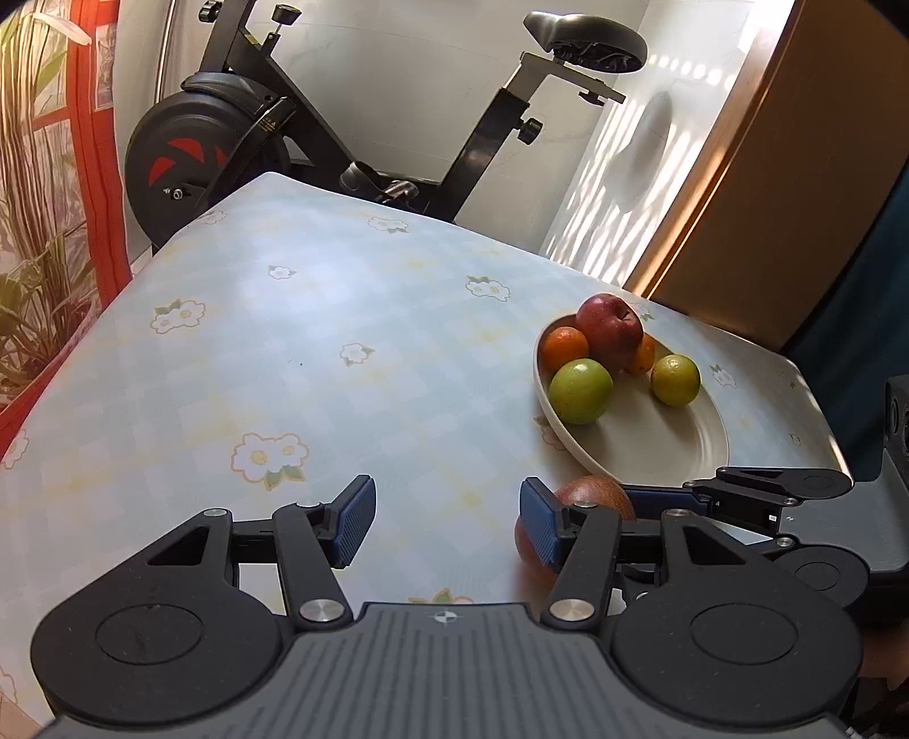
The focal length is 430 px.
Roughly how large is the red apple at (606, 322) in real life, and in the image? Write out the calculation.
Actual size ≈ 6.3 cm
Endpoints: (593, 295), (628, 364)
Size in pixels = √((628 - 593)² + (364 - 295)²) = 77 px
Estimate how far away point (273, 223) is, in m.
0.389
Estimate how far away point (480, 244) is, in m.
0.462
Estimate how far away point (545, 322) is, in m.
0.392
